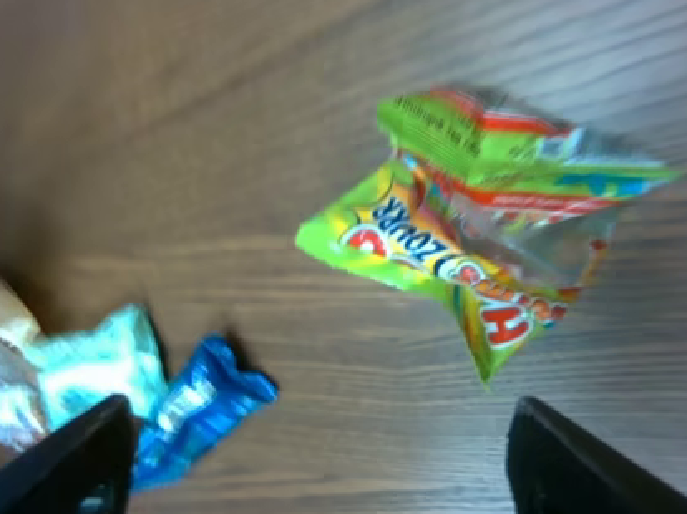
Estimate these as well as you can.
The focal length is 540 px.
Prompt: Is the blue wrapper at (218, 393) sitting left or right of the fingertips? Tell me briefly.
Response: For alignment with the blue wrapper at (218, 393), the direction of travel is left.

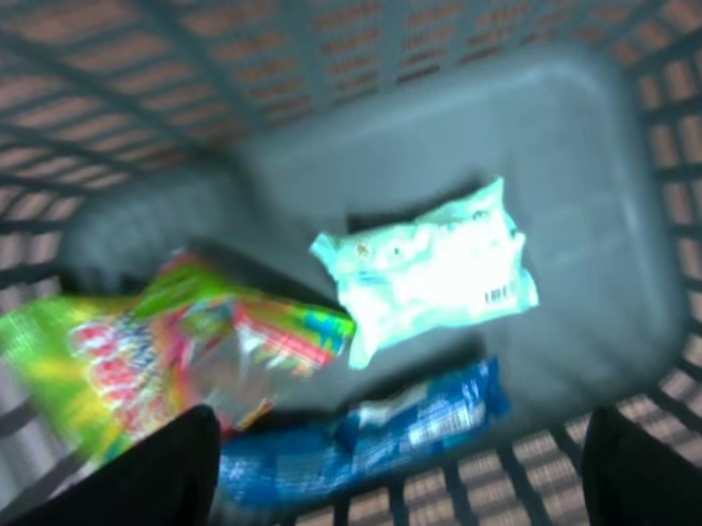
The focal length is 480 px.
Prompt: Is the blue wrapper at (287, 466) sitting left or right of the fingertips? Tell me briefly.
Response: For alignment with the blue wrapper at (287, 466), the direction of travel is left.

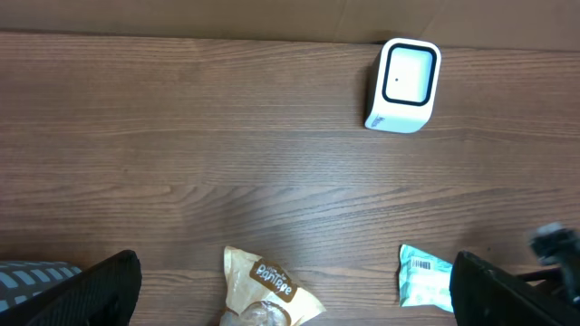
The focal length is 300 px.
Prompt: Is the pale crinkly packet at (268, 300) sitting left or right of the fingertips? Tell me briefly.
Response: For alignment with the pale crinkly packet at (268, 300), the direction of travel is left.

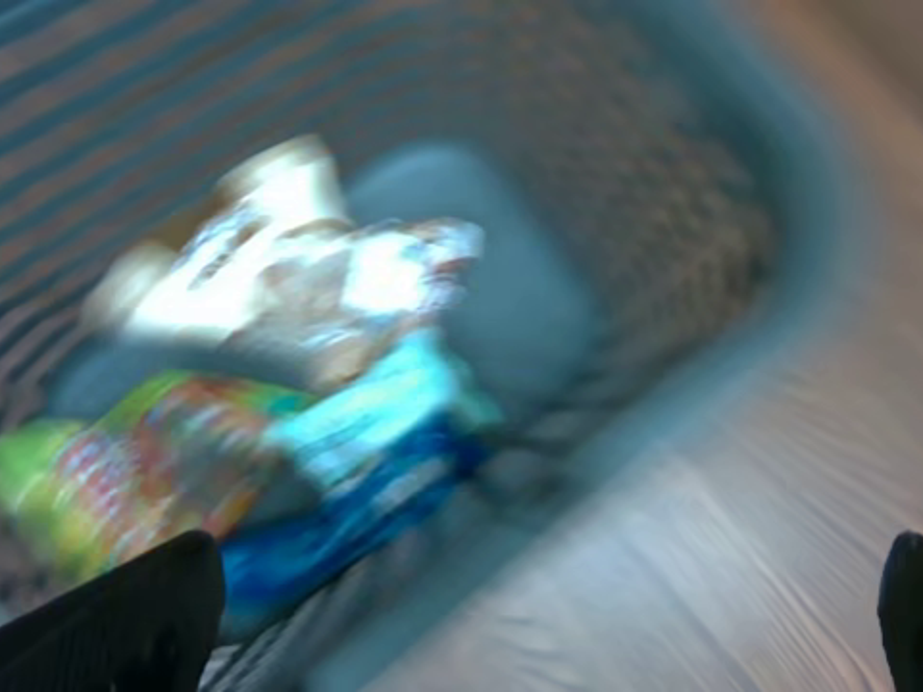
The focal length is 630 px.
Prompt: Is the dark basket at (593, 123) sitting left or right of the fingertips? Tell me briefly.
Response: For alignment with the dark basket at (593, 123), the direction of travel is right.

